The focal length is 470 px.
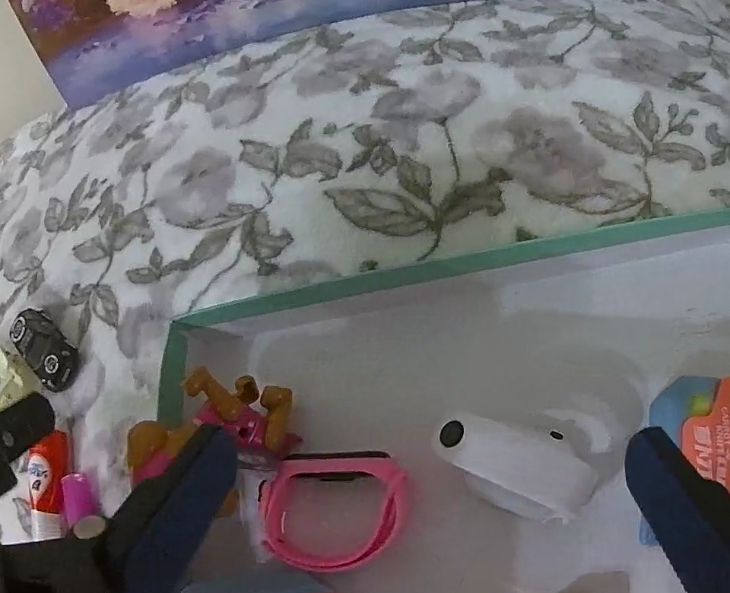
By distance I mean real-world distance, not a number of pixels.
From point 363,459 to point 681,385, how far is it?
130 mm

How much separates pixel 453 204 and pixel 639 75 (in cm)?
16.8

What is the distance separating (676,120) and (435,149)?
155mm

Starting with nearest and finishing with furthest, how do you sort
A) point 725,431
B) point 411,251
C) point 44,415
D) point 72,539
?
point 72,539, point 725,431, point 44,415, point 411,251

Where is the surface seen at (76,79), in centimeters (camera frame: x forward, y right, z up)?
(38.2, -30.9, 21.9)

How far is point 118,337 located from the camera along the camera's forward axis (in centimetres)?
26.0

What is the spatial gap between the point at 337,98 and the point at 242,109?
0.247 feet

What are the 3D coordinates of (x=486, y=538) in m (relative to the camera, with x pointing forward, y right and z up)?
(0.166, 0.046, -0.098)

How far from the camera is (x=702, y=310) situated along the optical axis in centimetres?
17.8

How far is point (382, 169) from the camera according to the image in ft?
0.845

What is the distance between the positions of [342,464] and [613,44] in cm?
32.2

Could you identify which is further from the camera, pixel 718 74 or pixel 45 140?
pixel 45 140

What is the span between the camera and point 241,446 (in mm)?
176

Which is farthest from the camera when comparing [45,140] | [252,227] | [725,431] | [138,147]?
[45,140]

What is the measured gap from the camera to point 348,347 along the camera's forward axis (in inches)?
8.49

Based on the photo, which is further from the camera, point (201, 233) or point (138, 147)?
point (138, 147)

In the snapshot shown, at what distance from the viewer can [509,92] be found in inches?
10.37

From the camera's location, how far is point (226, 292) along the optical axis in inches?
9.84

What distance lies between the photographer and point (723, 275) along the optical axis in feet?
0.592

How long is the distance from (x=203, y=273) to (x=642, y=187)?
0.821 ft

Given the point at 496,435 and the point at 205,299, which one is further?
the point at 205,299

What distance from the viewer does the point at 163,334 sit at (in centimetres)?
25.1

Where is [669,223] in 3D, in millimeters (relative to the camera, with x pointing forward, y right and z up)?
(178, 137, 33)
